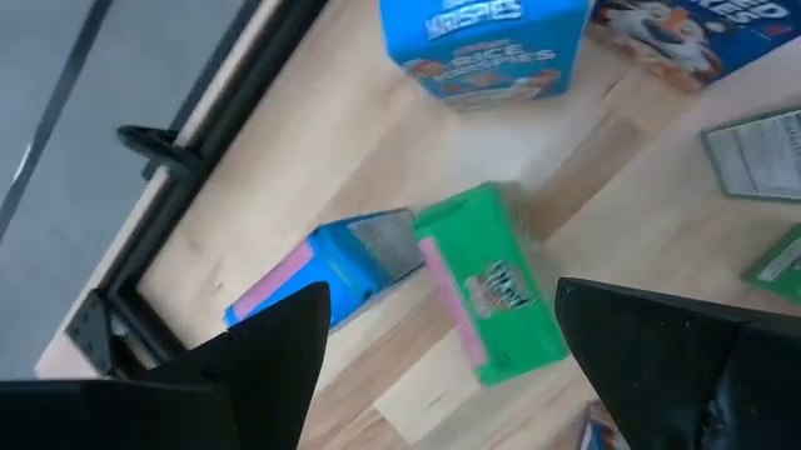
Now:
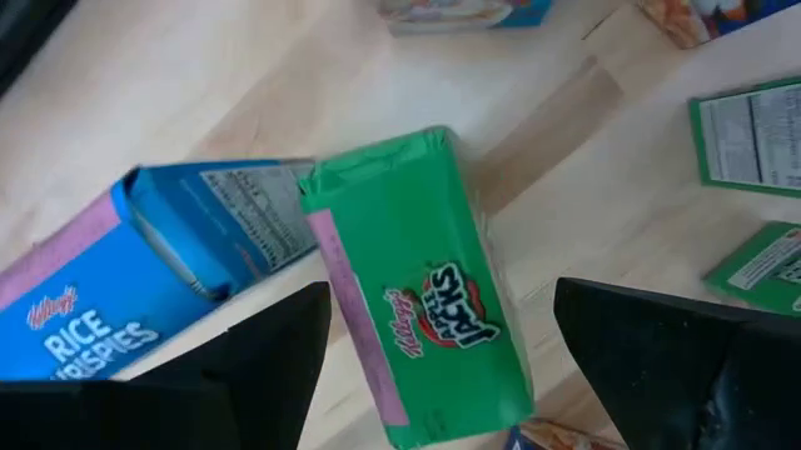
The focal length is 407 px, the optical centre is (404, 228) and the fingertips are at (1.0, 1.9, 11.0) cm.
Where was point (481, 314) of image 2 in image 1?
[522, 289]
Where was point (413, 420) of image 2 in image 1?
[490, 358]
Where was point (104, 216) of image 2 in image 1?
[303, 254]
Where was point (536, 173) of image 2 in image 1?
[578, 203]
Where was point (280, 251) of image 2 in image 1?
[397, 268]
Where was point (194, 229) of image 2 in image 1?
[350, 258]
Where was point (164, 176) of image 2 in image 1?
[333, 228]
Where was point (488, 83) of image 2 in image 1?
[531, 139]
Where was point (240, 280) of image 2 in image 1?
[377, 286]
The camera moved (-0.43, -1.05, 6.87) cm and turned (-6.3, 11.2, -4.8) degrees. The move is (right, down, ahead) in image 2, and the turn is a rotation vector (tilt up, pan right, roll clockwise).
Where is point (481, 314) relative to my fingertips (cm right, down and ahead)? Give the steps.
Same point in image 1: (522, 289)
Lens distortion: small
Corrected for the turn = (522, 289) rotated by (6.3, -11.2, 4.8) degrees = (435, 248)
Disparity in y = 248 - 314 = -66 px
Pixels from centre = 248 - 228 = 20 px
Depth = (focal length * move down - pixels from centre * move ahead) / disparity = (407 * (-1.05) - 20 * 6.87) / (-66) = (-427.35 - 137.4) / (-66) = -564.75 / (-66) = 8.6 cm
Right of the camera = (x - centre x) * depth / focal length = (481 - 404) * 8.6 / 407 = 1.6 cm
Down from the camera = (y - centre y) * depth / focal length = (314 - 228) * 8.6 / 407 = 1.8 cm
From the fingertips = (right, down, depth) - fingertips = (1.6, 1.8, 8.6) - (1.0, 1.9, 11.0) = (0.6, -0.1, -2.4) cm
If I closed now, would that point be between the fingertips? yes
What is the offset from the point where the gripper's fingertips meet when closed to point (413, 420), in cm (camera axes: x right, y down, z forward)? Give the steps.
Same point in image 1: (490, 358)
Lens distortion: small
Corrected for the turn = (490, 358) rotated by (6.3, -11.2, 4.8) degrees = (399, 311)
Disparity in y = 311 - 420 = -109 px
Pixels from centre = 311 - 228 = 83 px
Depth = (focal length * move down - pixels from centre * move ahead) / disparity = (407 * (-1.05) - 83 * 6.87) / (-109) = (-427.35 - 570.21) / (-109) = -997.56 / (-109) = 9.2 cm
Right of the camera = (x - centre x) * depth / focal length = (413 - 404) * 9.2 / 407 = 0.2 cm
Down from the camera = (y - centre y) * depth / focal length = (420 - 228) * 9.2 / 407 = 4.3 cm
From the fingertips = (right, down, depth) - fingertips = (0.2, 4.3, 9.2) - (1.0, 1.9, 11.0) = (-0.8, 2.4, -1.8) cm
If I closed now, would that point be between the fingertips? maybe
